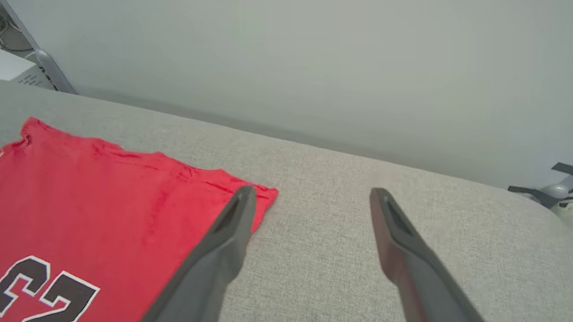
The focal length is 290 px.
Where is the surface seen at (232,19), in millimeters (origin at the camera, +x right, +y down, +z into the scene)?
(-86, -227, 470)

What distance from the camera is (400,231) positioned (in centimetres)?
8.3

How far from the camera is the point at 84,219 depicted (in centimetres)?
30.3

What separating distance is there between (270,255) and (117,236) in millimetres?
152

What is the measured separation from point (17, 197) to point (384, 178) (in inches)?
16.49

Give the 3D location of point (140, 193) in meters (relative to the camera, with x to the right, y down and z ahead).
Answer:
(-0.159, 0.036, 0.323)

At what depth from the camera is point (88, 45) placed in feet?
2.13

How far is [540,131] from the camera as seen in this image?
16.66 inches

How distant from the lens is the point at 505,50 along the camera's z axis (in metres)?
0.36

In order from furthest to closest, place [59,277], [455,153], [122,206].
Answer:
[455,153]
[122,206]
[59,277]

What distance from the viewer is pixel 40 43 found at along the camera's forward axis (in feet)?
2.34

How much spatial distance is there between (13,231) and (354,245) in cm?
34.5

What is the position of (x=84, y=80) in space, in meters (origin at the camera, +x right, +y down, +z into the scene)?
(-0.517, -0.206, 0.762)

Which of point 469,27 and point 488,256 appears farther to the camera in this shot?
point 469,27

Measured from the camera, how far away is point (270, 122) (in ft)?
2.05

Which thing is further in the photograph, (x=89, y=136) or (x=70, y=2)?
(x=70, y=2)

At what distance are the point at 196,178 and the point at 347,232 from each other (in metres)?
0.18

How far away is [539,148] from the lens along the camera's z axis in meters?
0.45

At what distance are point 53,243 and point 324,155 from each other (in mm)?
309

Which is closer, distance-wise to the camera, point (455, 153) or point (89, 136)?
point (89, 136)

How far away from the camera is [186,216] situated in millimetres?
304

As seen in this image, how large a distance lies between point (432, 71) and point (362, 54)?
0.346 ft

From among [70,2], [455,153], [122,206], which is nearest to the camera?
[122,206]
